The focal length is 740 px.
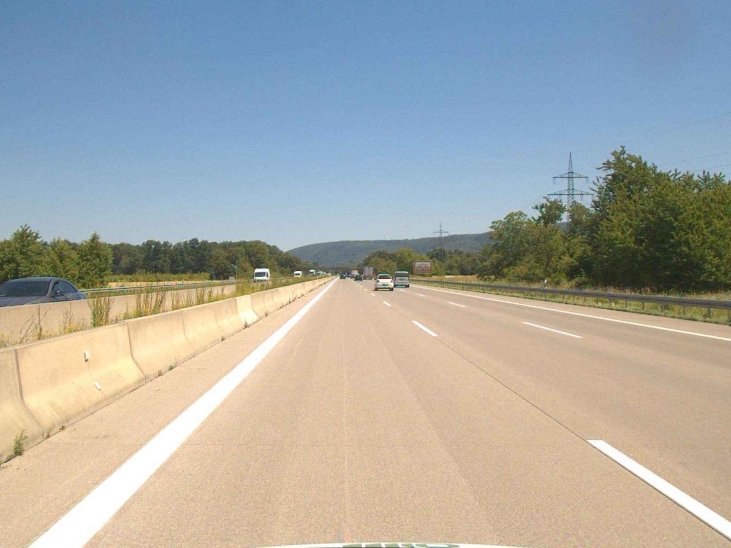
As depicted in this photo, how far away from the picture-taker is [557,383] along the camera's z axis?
10.5 meters

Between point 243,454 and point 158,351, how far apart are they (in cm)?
558

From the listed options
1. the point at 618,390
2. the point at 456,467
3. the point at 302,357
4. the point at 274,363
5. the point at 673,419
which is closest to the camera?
the point at 456,467

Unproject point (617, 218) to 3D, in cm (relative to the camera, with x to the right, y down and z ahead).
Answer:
(1920, -401, 5613)

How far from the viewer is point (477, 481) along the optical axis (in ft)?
18.0

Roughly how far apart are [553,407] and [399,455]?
3.20 meters

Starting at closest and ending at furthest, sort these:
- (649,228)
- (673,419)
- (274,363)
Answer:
1. (673,419)
2. (274,363)
3. (649,228)

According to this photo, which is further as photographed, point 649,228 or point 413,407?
point 649,228

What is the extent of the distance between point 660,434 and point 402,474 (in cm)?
296

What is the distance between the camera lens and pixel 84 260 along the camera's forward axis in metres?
78.3

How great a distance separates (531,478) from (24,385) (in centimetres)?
456

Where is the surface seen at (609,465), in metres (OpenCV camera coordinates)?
(1.96, 1.47, 5.95)

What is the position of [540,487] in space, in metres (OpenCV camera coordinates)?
(1.28, 1.48, 5.39)

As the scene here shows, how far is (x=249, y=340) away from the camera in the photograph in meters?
16.8

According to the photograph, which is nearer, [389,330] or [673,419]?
[673,419]

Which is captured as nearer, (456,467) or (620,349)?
(456,467)

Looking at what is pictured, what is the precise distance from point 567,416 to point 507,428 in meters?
0.95

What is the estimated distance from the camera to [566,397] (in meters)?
9.53

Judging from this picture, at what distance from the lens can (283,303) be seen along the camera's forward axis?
3388 cm

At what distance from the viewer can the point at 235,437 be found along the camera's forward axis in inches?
270

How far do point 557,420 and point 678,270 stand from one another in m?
49.1

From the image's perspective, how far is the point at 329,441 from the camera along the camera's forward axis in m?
6.73

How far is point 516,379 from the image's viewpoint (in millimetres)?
10948
